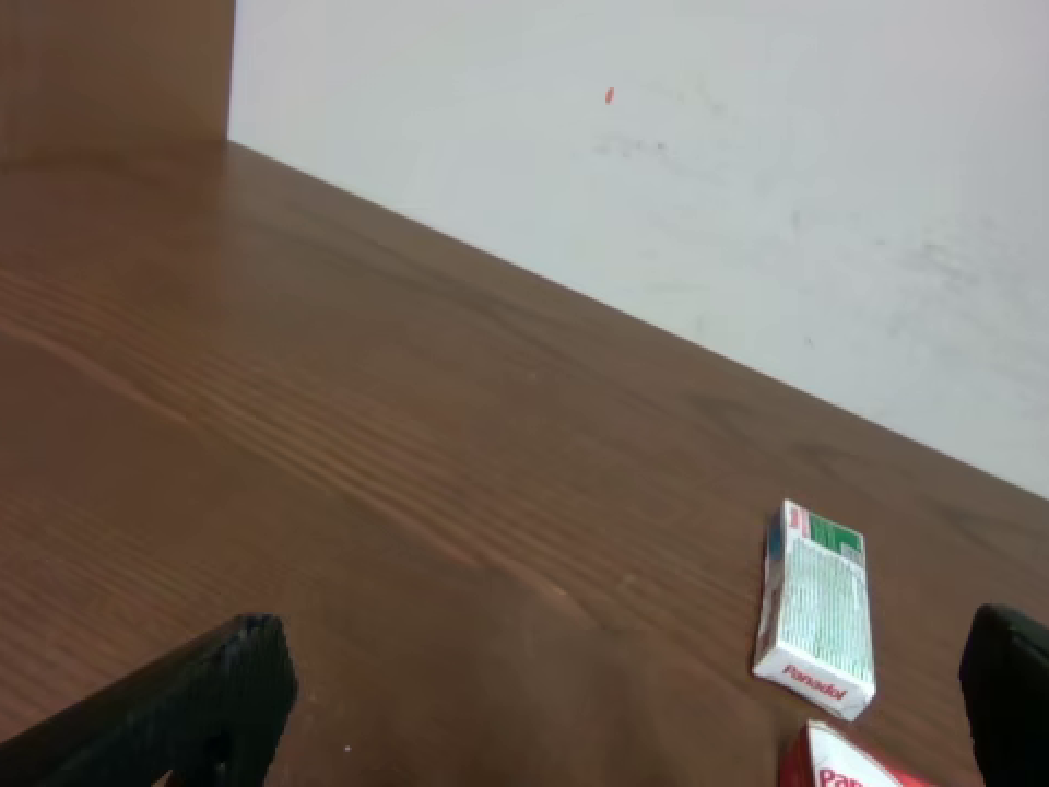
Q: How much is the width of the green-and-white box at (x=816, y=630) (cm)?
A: 5.2 cm
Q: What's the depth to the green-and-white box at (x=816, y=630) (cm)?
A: Roughly 32.4 cm from the viewpoint.
